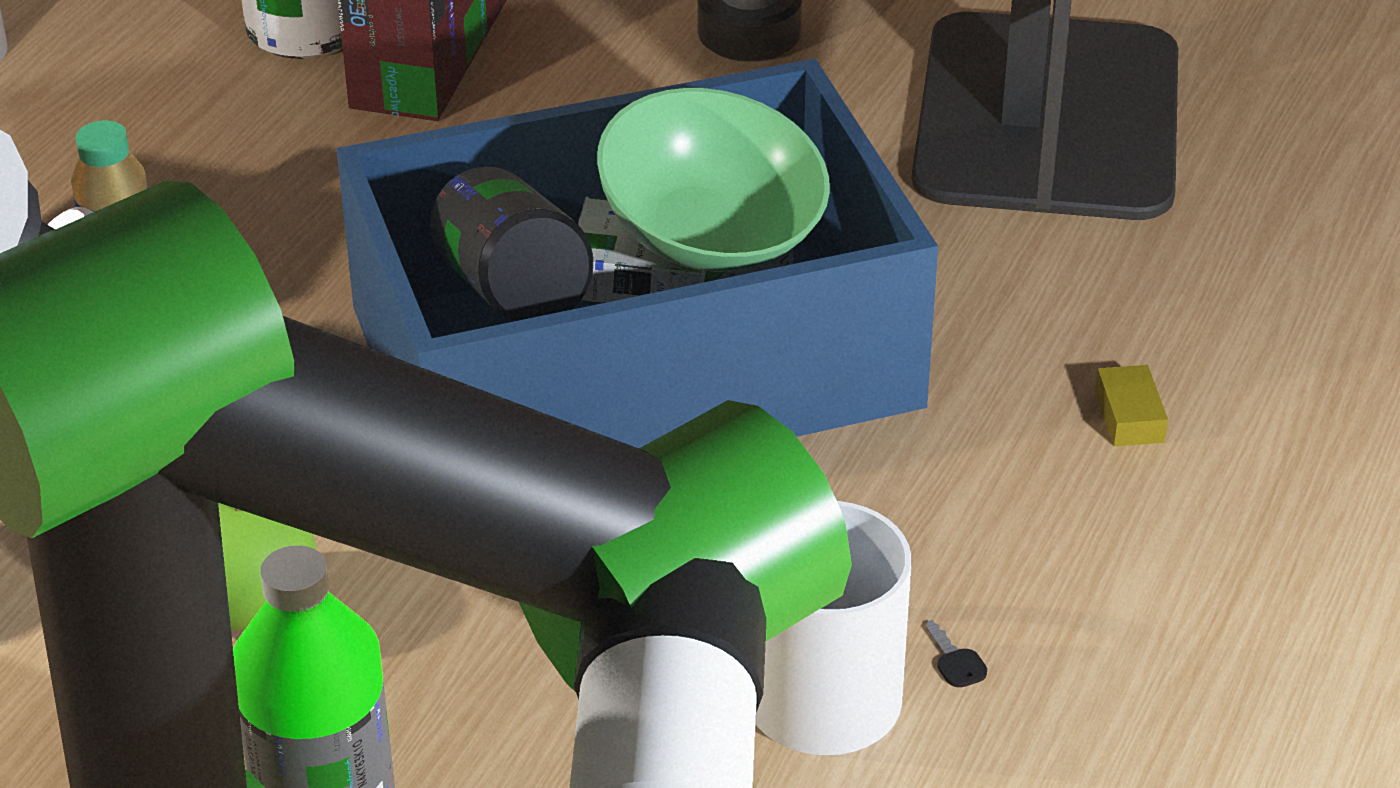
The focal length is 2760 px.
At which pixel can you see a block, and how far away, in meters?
(1131, 405), 1.603 meters

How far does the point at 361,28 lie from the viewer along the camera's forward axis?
1820 millimetres

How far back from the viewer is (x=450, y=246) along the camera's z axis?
5.181 feet

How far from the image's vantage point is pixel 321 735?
50.33 inches

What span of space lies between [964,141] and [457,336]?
0.468m

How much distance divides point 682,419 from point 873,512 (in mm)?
195

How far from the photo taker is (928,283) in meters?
1.567

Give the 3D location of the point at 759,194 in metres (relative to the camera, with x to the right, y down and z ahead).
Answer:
(0.035, -0.118, 1.628)

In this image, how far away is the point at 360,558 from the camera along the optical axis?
5.027 feet

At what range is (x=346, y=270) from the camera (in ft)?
5.678

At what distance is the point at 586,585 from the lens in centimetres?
104.7

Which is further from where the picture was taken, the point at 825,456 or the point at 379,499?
the point at 825,456

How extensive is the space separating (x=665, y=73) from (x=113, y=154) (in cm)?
41.3

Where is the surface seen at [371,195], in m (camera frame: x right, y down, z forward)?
(-0.189, -0.114, 1.589)

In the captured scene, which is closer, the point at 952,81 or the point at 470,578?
the point at 470,578

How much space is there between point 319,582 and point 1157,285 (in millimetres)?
672

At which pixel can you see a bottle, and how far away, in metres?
(310, 684), 1.264 metres

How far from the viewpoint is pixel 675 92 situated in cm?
161.8

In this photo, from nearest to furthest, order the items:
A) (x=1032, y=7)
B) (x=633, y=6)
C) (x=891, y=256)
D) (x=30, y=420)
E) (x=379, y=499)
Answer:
(x=30, y=420), (x=379, y=499), (x=891, y=256), (x=1032, y=7), (x=633, y=6)
